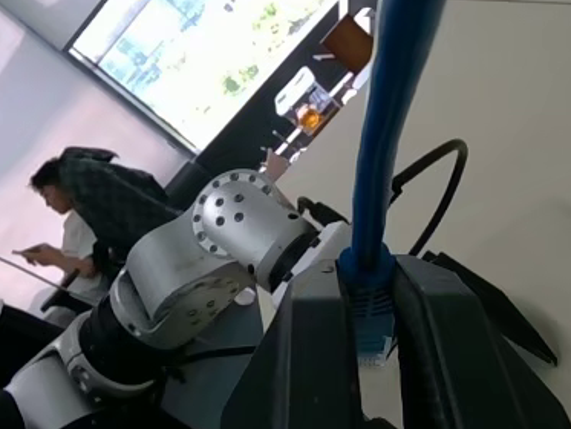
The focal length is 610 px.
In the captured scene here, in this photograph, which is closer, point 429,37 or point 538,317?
point 429,37

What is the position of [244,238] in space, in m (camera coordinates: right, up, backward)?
(-0.022, -0.013, -0.328)

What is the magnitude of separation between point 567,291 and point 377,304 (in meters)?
0.238

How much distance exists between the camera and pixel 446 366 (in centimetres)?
6.5

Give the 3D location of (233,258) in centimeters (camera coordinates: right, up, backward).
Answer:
(-2.8, -2.4, -33.3)

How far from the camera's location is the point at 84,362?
375 millimetres

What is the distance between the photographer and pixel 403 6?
0.057m

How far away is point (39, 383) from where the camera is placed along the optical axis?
383mm

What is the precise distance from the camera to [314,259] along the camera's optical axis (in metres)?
0.282

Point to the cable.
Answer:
[414, 52]

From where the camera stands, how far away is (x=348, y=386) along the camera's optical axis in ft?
0.208

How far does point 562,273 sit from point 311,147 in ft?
1.756

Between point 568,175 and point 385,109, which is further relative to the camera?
point 568,175

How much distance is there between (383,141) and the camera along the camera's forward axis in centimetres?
7.0

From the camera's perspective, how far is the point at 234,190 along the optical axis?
1.131ft
